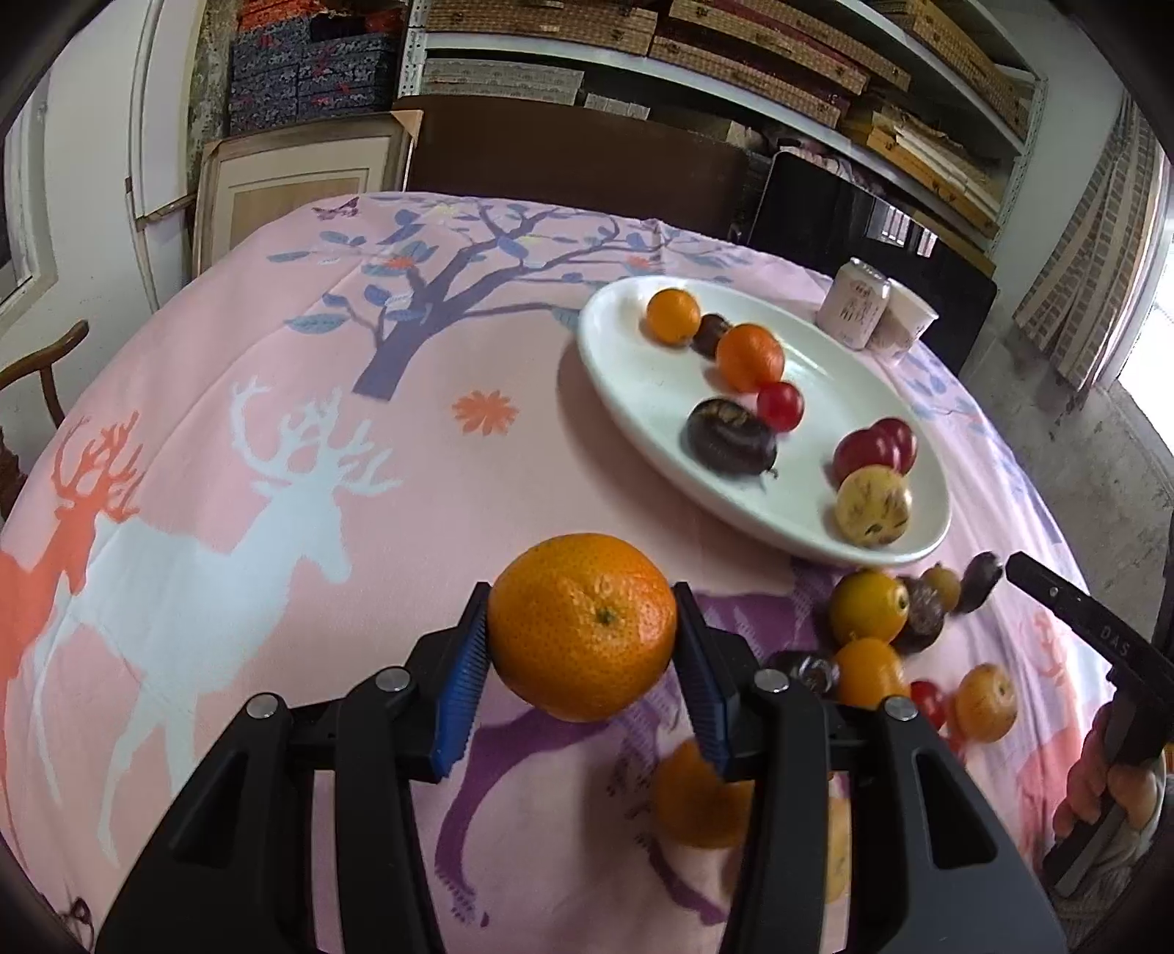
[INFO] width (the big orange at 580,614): 4 cm
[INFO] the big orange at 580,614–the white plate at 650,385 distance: 18 cm
